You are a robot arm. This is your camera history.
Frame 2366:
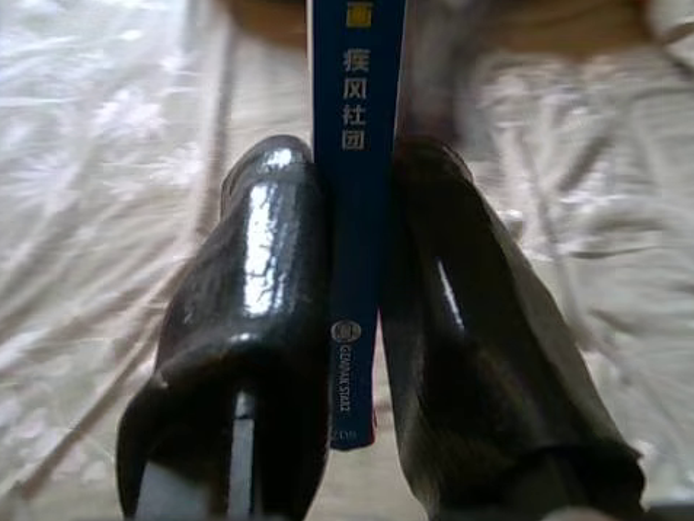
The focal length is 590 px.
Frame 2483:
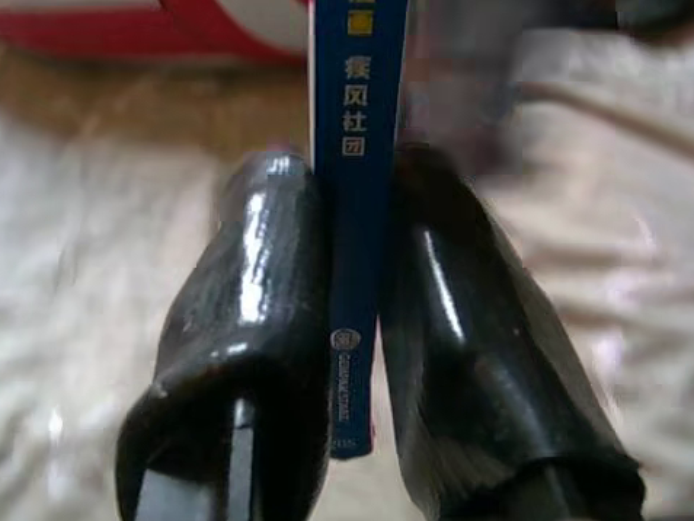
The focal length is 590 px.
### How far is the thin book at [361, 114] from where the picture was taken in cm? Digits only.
6.9

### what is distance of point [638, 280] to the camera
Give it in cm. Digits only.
37.7

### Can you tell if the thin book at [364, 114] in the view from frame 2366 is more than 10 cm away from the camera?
Nope

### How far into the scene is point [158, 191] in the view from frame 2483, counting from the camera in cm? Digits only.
53.2

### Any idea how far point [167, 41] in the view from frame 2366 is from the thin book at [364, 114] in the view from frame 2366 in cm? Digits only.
69.9

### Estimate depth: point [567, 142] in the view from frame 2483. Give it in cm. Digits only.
45.9

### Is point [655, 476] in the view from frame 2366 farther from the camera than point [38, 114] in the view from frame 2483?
Nope

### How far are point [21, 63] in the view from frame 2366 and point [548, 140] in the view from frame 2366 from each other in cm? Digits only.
59.4

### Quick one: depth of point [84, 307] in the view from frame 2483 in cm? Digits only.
45.4

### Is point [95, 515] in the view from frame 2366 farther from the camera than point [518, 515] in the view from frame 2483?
Yep

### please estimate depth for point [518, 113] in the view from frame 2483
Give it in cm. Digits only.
49.6

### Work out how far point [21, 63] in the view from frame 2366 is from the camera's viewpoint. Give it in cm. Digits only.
65.3

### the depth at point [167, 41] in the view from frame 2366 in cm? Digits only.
68.5

